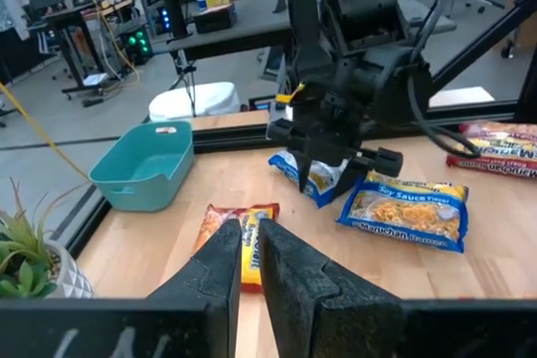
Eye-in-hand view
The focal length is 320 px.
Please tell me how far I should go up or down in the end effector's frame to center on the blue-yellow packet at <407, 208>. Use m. It's 0.109 m down.
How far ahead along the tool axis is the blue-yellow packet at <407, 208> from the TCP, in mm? Roughly 263 mm ahead of the tips.
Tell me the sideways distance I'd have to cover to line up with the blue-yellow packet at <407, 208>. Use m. I'd say 0.216 m to the right.
